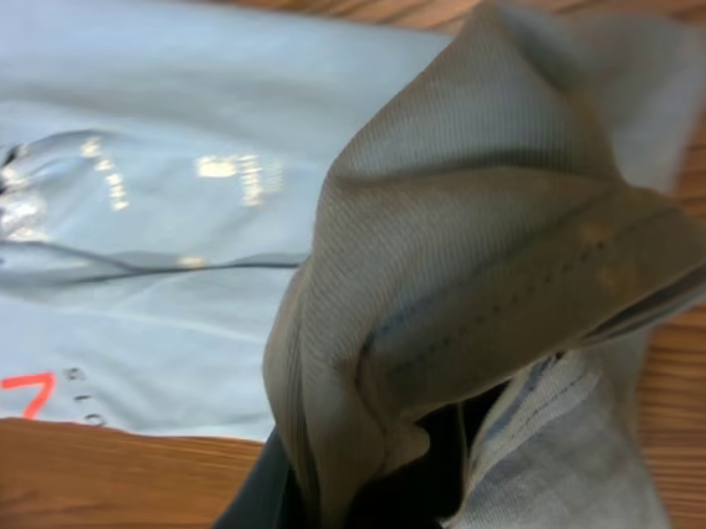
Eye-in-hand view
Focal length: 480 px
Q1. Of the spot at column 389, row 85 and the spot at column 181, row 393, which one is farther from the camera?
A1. spot at column 181, row 393

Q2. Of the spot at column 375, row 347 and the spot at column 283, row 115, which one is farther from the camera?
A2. spot at column 283, row 115

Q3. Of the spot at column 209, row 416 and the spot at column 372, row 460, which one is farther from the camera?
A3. spot at column 209, row 416

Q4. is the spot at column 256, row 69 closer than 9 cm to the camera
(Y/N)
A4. N

